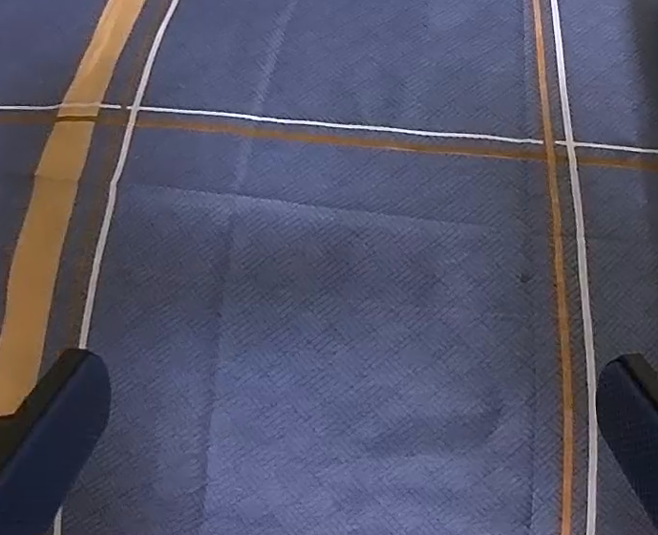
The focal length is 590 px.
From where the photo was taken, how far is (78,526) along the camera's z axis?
0.662 ft

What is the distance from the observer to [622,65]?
0.245m

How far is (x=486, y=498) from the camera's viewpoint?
193 millimetres

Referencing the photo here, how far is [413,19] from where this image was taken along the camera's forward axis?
0.870ft

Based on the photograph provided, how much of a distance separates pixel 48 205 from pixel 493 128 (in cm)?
20.6

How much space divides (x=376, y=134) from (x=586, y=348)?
124 millimetres

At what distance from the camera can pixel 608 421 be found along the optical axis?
0.102 metres

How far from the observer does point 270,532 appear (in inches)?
7.74

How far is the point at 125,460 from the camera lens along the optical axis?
0.689ft

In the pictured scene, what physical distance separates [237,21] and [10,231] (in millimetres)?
154

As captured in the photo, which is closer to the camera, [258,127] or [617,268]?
[617,268]

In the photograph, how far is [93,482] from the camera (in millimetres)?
208

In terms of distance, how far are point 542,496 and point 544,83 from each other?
17.7cm

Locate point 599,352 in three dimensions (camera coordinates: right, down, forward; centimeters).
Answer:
(10.2, 3.5, 20.5)

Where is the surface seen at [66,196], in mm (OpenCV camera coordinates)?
(-122, -30, 252)

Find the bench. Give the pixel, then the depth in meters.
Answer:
(338, 103), 0.254 meters

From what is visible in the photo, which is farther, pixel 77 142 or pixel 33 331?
pixel 77 142
